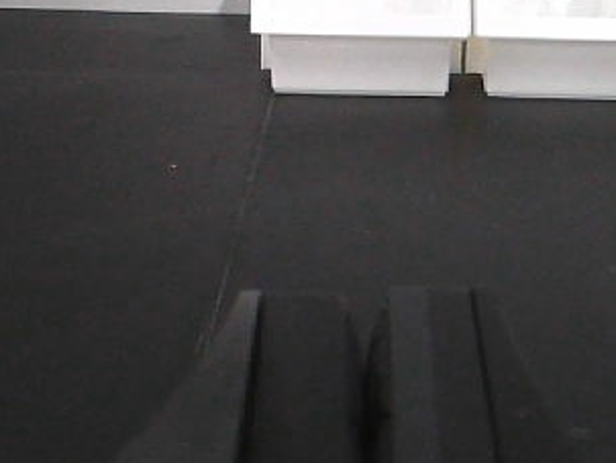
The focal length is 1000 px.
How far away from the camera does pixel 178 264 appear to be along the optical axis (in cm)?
52.0

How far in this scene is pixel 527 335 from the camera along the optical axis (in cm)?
46.3

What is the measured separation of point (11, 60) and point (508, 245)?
0.448m

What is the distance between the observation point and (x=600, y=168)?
617 millimetres

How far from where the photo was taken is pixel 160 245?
53.8cm

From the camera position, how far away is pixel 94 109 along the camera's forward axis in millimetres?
707

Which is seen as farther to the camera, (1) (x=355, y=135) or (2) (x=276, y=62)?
(2) (x=276, y=62)

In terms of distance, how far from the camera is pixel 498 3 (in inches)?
27.38

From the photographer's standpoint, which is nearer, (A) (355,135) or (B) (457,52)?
(A) (355,135)

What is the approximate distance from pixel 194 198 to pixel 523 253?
0.615 feet

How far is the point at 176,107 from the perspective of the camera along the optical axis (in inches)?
27.97

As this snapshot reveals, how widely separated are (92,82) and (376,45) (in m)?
0.213

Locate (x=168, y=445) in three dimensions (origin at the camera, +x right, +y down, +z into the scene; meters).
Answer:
(-0.012, 0.018, 0.091)

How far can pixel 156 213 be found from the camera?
1.873ft

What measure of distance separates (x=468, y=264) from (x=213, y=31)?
0.425 metres

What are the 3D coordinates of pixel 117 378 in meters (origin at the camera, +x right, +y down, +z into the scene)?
(-0.079, 0.060, 0.439)

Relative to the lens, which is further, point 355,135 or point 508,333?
point 355,135

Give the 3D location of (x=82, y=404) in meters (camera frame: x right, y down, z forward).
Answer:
(-0.090, 0.068, 0.426)

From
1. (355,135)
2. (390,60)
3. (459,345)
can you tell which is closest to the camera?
(459,345)

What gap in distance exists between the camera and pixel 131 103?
71.4 cm

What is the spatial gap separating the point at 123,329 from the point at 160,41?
420 millimetres

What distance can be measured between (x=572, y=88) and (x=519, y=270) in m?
0.250

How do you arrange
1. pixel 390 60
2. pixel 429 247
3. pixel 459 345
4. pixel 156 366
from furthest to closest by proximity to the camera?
1. pixel 390 60
2. pixel 429 247
3. pixel 156 366
4. pixel 459 345
